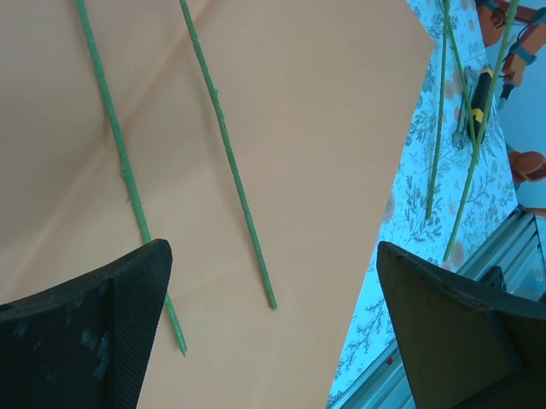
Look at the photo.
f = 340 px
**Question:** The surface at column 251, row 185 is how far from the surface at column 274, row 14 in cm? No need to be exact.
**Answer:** Roughly 16 centimetres.

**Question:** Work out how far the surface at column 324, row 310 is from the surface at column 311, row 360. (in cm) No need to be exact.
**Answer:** Roughly 5 centimetres.

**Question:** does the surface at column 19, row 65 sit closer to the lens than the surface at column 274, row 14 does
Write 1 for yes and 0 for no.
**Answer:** 1

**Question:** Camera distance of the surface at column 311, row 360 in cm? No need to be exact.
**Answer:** Roughly 31 centimetres.

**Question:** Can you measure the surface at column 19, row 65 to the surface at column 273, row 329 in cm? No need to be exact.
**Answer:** Roughly 26 centimetres.

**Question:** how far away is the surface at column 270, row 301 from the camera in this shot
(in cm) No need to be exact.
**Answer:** Roughly 29 centimetres.

